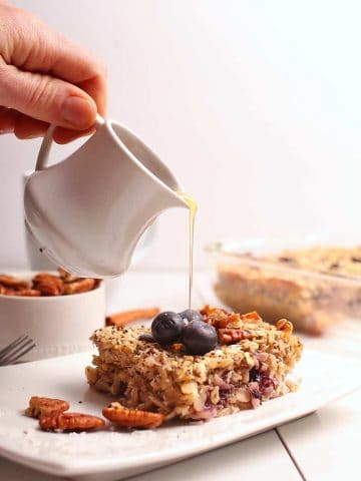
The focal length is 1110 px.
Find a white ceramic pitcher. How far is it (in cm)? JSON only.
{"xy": [98, 200], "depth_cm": 47.6}
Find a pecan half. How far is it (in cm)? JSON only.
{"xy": [71, 422], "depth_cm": 46.6}
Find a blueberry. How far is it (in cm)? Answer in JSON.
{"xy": [200, 337], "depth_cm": 49.6}
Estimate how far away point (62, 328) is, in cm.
57.8
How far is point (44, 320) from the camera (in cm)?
57.2
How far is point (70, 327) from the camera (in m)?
0.581
